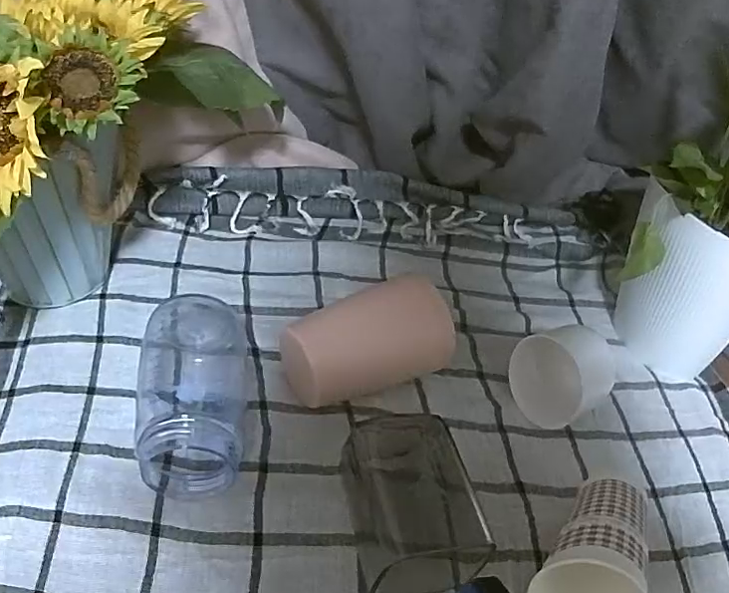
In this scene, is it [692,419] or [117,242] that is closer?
[692,419]

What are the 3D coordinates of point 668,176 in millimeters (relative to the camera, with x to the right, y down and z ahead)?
(244, -101, 437)

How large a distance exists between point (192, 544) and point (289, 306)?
230 millimetres

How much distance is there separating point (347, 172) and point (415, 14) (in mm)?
180

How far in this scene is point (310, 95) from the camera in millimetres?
615

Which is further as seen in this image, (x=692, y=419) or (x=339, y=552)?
(x=692, y=419)

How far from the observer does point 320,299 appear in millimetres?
517

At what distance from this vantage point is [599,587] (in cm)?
29.9

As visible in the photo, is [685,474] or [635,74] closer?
[685,474]

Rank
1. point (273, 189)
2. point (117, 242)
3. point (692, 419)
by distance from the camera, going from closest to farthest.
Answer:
1. point (692, 419)
2. point (117, 242)
3. point (273, 189)

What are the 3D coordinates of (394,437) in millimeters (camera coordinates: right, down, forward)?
(21, 89, 389)

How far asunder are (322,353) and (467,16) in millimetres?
331

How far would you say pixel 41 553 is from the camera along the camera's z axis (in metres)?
0.291

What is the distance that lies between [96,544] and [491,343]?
0.347 meters

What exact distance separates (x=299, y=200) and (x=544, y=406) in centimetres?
29.3

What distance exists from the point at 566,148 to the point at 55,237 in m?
0.456

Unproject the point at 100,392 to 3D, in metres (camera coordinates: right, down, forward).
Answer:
(-0.184, 0.065, 0.396)

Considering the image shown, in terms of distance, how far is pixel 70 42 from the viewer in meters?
0.311

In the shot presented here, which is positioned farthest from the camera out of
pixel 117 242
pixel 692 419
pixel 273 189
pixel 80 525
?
pixel 273 189

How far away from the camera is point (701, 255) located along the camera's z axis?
44.7cm

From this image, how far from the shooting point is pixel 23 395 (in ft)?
1.248

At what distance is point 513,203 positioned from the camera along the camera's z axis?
24.59 inches

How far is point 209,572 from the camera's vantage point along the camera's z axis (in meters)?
0.309
